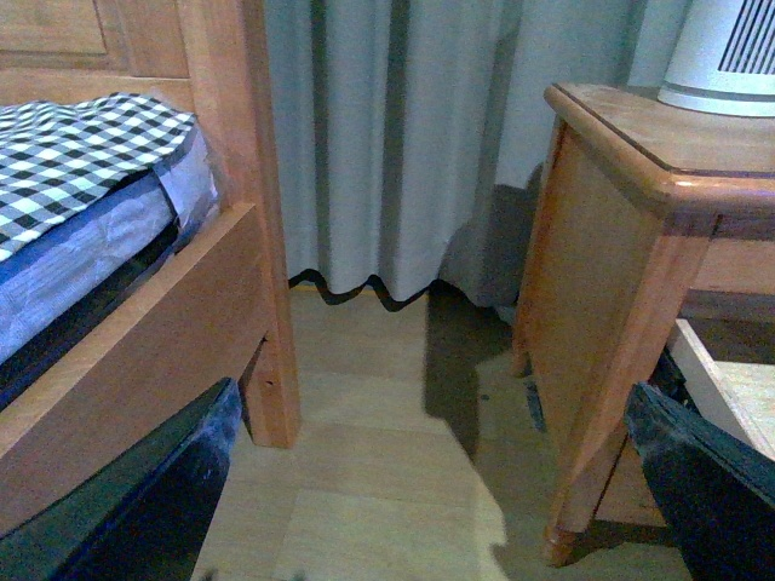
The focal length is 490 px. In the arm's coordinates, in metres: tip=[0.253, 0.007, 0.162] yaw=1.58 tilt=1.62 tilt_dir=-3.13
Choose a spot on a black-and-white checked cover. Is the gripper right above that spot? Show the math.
Black-and-white checked cover: at (65, 154)
Where the gripper would land: below the image
Gap right in the image: about -0.236 m
Gap up in the image: about 0.266 m
Image right, in the arm's axes = (cos(yaw), sin(yaw)) = (cos(1.58), sin(1.58)) = (-0.009, 1.000)
Image up, in the arm's axes = (-sin(yaw), cos(yaw)) = (-1.000, -0.009)
Move = gap right * image right + gap up * image up = -0.236 * (-0.009, 1.000) + 0.266 * (-1.000, -0.009) = (-0.264, -0.238) m
New position = tip + move = (0.253, 0.007) + (-0.264, -0.238) = (-0.011, -0.231) m
Distance to move = sqrt((-0.264)^2 + (-0.238)^2) = 0.355 m
Lined up (within 0.02 m)? 0.355 >= 0.02, so no
